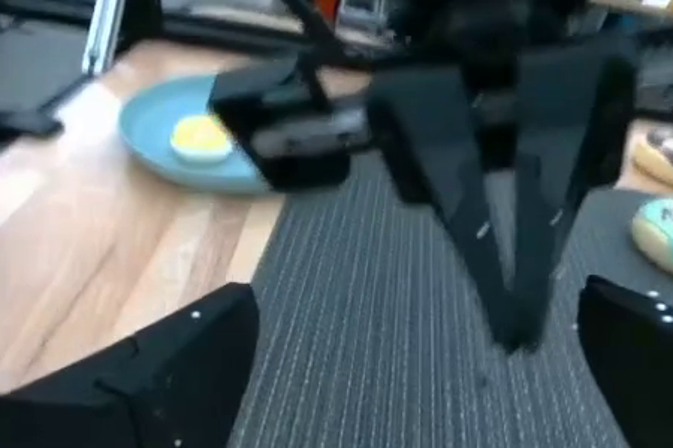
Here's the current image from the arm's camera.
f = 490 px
What's the lateral misalignment of the yellow-iced donut at pixel x=201, y=142 relative to the jaws (inches)?
5.5 left

how far ahead of the gripper tips is the yellow-iced donut at pixel x=201, y=142 along its axis
Use inches. Number only.
10.5

